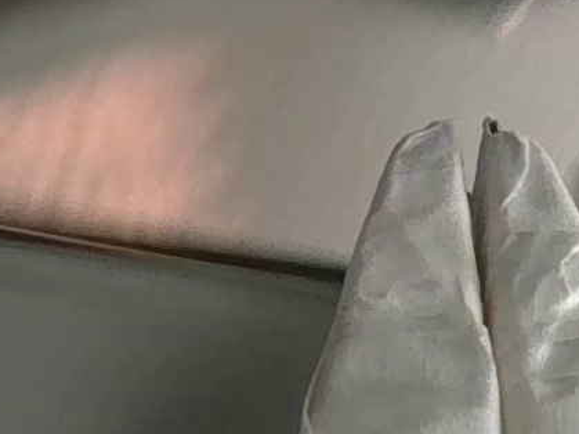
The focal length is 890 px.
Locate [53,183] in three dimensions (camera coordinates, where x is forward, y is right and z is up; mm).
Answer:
(394, -100, 14)

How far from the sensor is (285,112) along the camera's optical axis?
38.8 cm

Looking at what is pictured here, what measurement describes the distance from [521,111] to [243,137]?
12.1cm

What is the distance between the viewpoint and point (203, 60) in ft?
1.28

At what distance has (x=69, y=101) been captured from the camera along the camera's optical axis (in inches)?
15.53

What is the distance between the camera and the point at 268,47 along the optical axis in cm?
38.9

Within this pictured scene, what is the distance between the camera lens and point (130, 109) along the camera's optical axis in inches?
15.48

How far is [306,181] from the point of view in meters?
0.39

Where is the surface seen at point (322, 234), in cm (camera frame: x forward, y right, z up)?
(38.6, 1.5, -0.8)

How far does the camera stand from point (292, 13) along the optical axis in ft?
1.27

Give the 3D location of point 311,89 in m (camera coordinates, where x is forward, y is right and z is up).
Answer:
(0.387, 0.011, 0.055)

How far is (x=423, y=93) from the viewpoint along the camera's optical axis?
15.05 inches

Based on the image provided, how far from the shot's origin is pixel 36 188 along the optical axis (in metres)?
0.40
